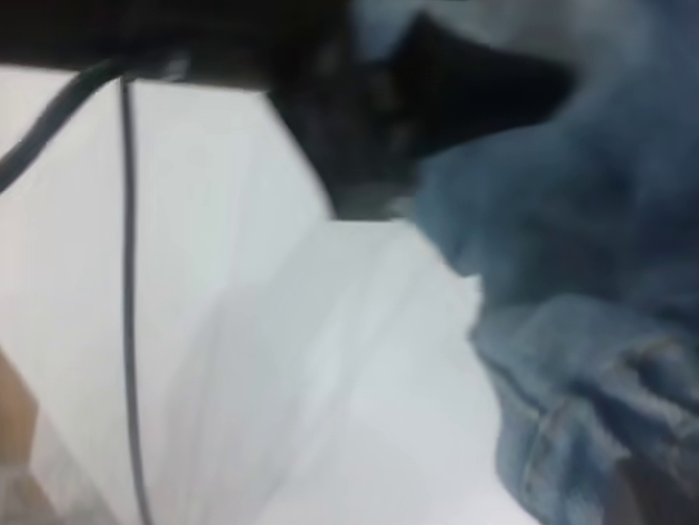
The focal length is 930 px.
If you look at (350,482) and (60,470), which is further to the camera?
(60,470)

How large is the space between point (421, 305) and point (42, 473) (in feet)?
4.778

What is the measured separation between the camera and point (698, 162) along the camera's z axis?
27.7 cm

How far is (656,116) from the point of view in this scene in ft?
0.937

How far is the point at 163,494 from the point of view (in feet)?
1.937

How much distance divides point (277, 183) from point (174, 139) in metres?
0.121

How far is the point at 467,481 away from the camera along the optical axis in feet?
1.258

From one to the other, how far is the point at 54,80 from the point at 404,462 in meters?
0.478

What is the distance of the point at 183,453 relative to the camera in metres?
0.570

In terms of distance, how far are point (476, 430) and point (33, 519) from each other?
1.318 meters

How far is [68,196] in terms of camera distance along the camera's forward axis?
2.354 feet

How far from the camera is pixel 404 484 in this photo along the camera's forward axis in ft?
1.354

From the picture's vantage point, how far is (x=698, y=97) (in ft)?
0.915

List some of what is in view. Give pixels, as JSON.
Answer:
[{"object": "waistband", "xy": [650, 374]}]

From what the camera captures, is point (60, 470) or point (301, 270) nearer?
point (301, 270)

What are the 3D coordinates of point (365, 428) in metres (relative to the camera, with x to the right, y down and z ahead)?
(0.007, 0.077, 0.434)

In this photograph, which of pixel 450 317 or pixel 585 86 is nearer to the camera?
pixel 585 86

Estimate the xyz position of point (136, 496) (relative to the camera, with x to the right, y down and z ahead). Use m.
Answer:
(-0.142, 0.156, 0.622)
